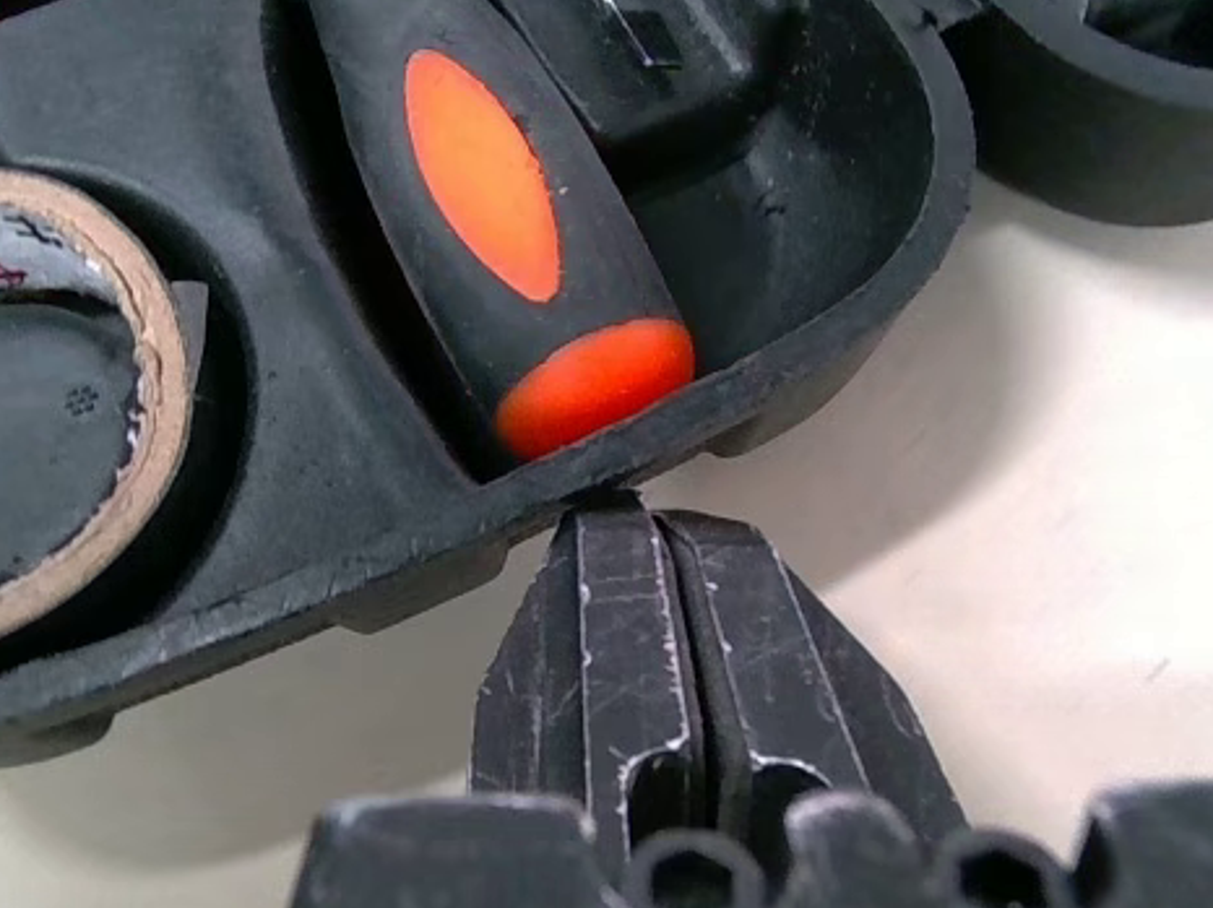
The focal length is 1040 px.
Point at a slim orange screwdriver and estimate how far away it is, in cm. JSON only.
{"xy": [519, 245], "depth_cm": 11.2}
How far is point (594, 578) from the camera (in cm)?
8.0
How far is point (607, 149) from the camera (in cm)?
12.9
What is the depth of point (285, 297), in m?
0.115
